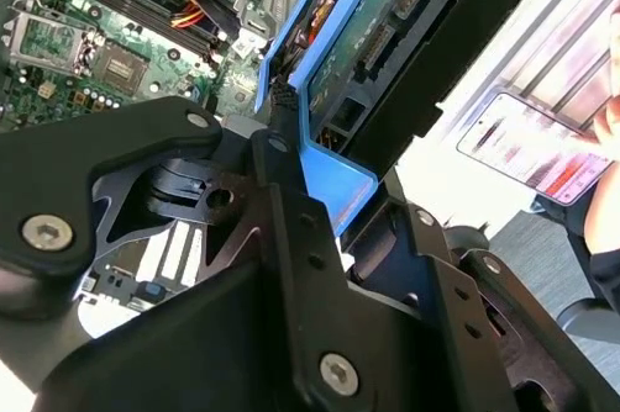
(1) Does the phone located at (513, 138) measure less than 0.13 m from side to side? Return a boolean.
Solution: True
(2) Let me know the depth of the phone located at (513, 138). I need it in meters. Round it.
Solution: About 0.49 m
